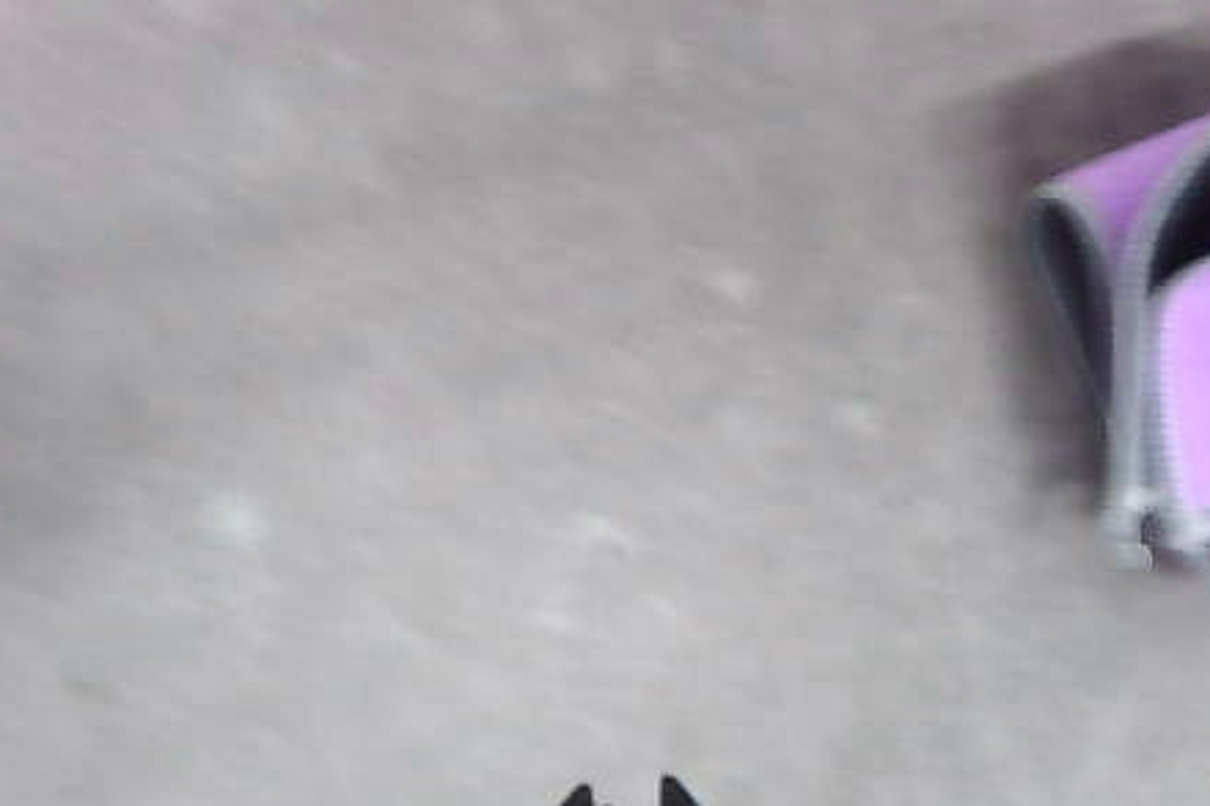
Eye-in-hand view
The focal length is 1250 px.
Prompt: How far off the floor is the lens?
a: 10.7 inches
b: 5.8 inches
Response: a

